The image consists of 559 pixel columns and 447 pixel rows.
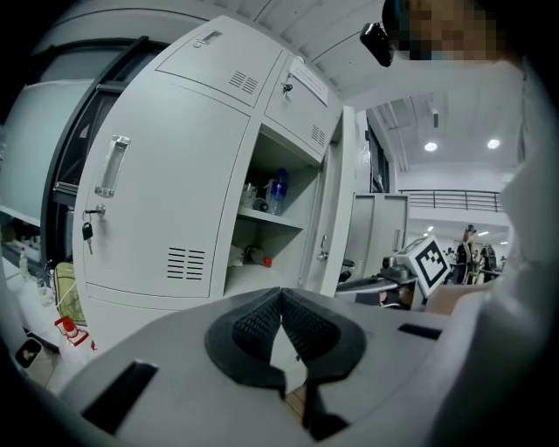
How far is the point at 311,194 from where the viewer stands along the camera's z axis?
471 mm

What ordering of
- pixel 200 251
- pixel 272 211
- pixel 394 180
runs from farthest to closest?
pixel 394 180
pixel 272 211
pixel 200 251

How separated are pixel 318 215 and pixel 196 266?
361 millimetres

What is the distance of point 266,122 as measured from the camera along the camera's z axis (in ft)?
0.942

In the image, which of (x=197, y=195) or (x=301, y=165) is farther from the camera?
(x=301, y=165)

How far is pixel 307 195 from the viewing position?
0.483 m

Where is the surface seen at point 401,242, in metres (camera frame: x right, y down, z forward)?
(0.507, 0.080, 0.427)

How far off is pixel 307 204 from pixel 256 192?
0.204m

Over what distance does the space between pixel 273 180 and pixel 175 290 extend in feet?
1.718

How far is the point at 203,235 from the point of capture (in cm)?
23.0

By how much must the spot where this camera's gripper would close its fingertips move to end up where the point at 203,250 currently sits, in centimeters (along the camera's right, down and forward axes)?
(-15.3, -0.1, 12.0)

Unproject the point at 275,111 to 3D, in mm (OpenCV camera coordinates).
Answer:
(-9, -308, 298)

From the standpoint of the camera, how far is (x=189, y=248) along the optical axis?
8.46 inches

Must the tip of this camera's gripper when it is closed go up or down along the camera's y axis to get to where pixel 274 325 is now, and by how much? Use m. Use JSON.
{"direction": "down", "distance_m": 0.026}

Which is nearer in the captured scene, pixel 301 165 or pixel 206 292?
pixel 206 292

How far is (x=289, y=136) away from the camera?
333 millimetres

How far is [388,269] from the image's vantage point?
0.181 meters

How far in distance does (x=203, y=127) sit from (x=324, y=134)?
41.6cm

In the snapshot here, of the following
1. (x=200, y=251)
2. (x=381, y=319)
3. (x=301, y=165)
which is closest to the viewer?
(x=381, y=319)

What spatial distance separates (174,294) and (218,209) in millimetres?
191

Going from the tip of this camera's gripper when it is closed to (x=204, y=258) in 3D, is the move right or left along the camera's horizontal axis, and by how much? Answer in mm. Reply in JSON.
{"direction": "left", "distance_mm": 152}

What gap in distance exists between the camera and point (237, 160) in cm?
25.6

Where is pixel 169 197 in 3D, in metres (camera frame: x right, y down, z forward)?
(-0.190, -0.044, 0.190)

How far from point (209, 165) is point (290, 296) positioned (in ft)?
0.840

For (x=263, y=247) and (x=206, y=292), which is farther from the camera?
(x=263, y=247)

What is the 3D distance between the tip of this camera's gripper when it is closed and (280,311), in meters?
0.025

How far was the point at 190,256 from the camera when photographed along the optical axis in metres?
0.217
